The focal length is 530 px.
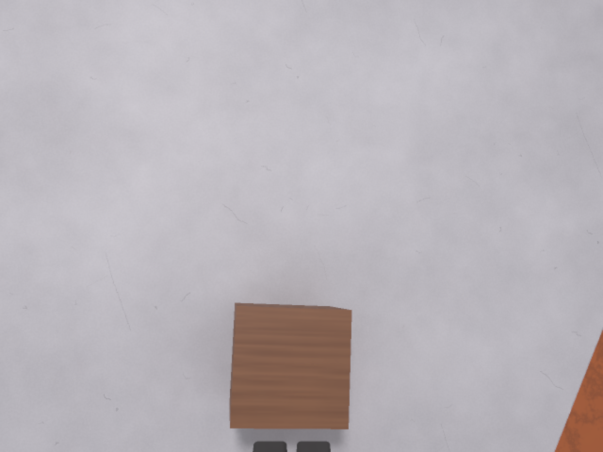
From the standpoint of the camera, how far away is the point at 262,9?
0.289 m

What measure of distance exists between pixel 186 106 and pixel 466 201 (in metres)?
0.159

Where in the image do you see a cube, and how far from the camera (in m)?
[290, 366], 0.221 m

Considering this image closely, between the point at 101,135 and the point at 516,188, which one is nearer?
the point at 101,135

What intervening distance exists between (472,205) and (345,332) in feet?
0.378

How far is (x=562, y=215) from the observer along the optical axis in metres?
0.299

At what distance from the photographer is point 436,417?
0.276 metres

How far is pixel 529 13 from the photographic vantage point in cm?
31.1

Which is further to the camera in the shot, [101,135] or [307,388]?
[101,135]

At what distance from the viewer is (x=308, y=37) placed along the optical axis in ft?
0.953

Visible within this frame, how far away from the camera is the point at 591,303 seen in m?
0.295

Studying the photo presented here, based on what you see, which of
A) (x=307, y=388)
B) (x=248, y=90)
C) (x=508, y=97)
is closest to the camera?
(x=307, y=388)

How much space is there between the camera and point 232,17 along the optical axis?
0.286 meters

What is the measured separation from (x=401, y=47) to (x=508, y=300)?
15.1cm

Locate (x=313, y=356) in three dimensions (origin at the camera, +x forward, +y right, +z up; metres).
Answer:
(0.222, 0.005, -0.054)

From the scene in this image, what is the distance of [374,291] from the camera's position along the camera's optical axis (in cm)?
27.9

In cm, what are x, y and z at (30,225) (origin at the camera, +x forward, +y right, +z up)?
(26.0, -13.2, 0.0)

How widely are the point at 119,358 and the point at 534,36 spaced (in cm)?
28.8
